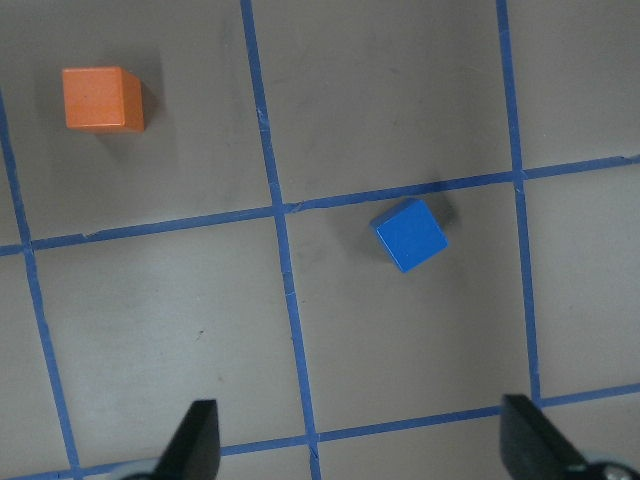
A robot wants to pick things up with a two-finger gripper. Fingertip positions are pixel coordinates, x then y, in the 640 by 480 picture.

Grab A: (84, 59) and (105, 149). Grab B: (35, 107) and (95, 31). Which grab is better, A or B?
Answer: A

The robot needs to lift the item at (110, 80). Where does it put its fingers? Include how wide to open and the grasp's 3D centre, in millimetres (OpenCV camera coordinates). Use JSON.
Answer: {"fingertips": [[83, 62], [132, 145]], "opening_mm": 82, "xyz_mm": [-191, -122, 416]}

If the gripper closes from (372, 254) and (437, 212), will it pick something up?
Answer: Yes

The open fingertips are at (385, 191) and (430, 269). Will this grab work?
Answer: Yes

